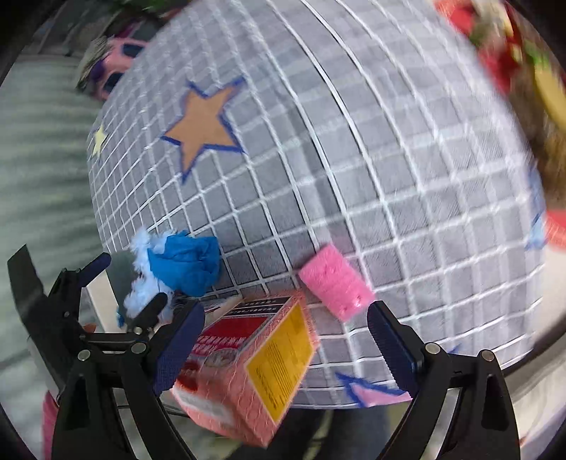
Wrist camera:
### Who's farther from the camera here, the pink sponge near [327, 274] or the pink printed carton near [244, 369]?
pink sponge

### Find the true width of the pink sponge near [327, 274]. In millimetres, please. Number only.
41

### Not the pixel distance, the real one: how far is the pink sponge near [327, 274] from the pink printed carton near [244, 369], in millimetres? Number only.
109

